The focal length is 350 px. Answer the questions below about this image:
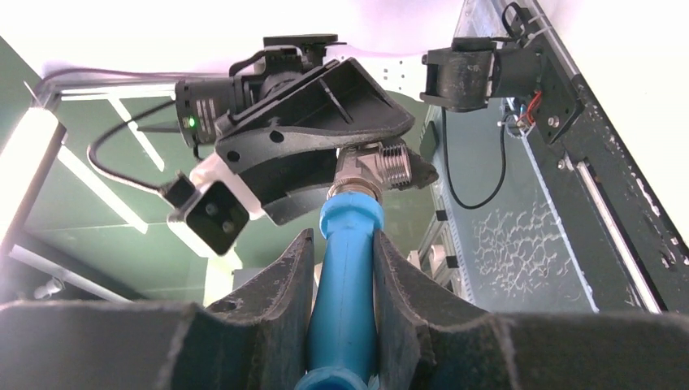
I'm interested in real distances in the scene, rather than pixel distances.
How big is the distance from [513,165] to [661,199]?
24.2 centimetres

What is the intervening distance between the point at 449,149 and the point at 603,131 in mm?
467

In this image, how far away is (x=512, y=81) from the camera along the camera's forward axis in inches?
17.44

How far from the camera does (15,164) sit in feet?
2.135

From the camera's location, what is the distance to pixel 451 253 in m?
0.841

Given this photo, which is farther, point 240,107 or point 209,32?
point 209,32

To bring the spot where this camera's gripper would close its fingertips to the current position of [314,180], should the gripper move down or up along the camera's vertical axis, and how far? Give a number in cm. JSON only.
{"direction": "up", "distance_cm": 2.6}

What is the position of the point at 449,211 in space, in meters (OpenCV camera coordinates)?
(0.246, 0.040, 0.844)

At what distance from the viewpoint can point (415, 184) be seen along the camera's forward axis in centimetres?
17.4

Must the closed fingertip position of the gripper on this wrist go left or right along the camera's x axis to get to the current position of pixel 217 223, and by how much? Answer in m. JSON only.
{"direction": "left", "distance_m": 0.085}

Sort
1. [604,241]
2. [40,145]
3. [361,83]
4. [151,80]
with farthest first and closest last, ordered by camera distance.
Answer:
[151,80] → [40,145] → [604,241] → [361,83]

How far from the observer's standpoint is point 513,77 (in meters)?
0.441

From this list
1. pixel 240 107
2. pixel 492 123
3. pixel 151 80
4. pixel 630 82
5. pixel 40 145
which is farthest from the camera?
pixel 151 80

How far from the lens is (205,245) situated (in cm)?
22.7

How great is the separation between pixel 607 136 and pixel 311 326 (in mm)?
390

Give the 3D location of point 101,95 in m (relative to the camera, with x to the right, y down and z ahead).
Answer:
(-0.565, -0.229, 0.797)

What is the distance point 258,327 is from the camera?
45mm

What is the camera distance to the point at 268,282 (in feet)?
0.293

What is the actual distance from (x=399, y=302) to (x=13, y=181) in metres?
0.836

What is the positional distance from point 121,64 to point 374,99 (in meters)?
0.813

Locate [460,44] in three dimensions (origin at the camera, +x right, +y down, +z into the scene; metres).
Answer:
(0.137, -0.183, 0.422)

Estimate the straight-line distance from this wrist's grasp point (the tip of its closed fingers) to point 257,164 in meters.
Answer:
0.086

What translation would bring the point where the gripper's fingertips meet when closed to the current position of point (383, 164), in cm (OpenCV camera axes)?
(1.9, -3.2, 1.9)

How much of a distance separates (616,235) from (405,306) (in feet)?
1.257

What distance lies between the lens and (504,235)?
58.1 cm

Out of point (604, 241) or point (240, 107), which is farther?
point (604, 241)

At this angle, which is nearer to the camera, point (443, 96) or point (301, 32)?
point (443, 96)
